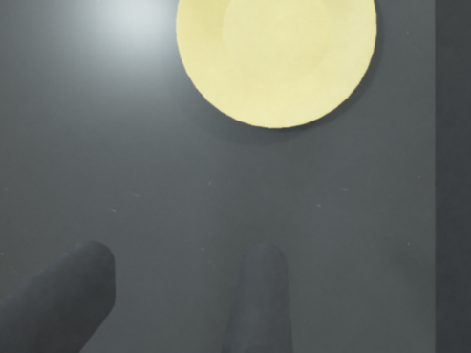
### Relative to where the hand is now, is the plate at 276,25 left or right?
right

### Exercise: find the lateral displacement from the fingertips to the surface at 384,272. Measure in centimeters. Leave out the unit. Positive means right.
13.9

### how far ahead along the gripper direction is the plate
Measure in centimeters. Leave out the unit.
27.5

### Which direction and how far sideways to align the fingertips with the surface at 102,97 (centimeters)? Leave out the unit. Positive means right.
-14.7

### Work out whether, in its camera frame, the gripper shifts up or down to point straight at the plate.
up

